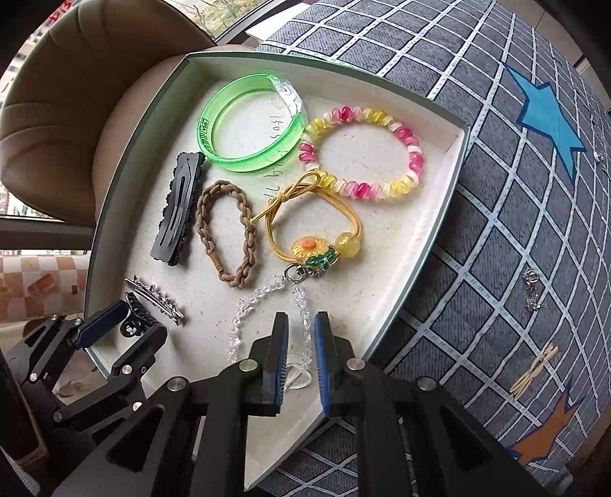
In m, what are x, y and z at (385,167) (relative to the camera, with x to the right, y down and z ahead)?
(0.050, -0.054, 0.123)

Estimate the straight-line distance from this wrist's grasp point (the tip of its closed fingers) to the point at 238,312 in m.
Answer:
0.042

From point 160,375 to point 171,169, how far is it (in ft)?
0.581

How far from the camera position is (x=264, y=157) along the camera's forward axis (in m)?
0.128

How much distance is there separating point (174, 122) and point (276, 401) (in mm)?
207

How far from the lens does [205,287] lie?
0.148m

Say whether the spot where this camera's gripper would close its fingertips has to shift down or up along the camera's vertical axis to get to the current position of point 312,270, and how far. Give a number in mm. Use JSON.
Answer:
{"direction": "up", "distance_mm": 31}

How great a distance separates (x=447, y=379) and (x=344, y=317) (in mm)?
87

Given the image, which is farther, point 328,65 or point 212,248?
point 212,248

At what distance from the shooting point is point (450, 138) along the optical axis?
0.100m

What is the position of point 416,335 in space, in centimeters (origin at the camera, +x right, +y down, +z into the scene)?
(7.0, 4.5, 12.4)

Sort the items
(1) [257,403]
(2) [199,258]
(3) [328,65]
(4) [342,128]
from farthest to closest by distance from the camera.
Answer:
(2) [199,258]
(4) [342,128]
(3) [328,65]
(1) [257,403]

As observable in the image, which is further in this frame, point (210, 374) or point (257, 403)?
point (210, 374)

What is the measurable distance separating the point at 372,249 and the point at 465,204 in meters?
0.069

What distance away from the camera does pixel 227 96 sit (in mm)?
135

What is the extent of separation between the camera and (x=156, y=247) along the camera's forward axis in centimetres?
14.5

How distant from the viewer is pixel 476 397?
0.112 m

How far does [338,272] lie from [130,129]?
0.261 meters

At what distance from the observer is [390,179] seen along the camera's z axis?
0.122m

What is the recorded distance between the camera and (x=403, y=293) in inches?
3.76

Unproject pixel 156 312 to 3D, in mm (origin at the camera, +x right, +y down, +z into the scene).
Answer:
(-114, 41, 160)

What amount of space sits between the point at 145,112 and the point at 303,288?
177 millimetres

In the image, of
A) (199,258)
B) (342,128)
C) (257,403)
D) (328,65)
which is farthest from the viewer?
(199,258)

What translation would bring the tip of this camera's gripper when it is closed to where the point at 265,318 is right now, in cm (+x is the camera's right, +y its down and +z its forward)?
(-2.2, -0.1, 1.1)

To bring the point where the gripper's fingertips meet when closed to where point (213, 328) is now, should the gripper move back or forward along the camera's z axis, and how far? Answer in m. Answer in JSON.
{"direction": "forward", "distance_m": 0.019}

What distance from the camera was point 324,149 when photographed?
0.129 metres

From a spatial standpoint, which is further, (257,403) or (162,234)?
(162,234)
